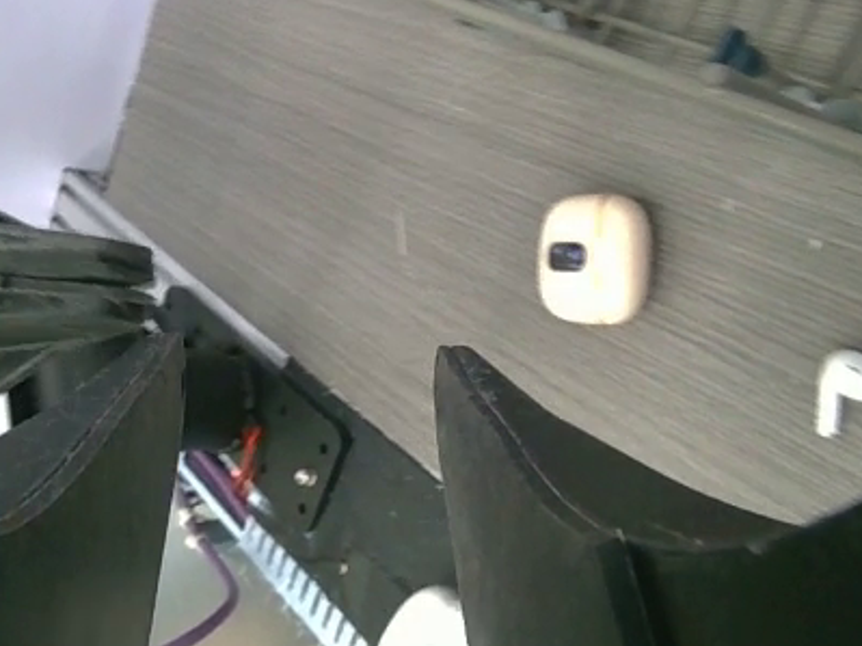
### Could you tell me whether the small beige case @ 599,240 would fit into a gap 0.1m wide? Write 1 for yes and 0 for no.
1

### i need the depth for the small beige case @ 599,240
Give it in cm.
33.4

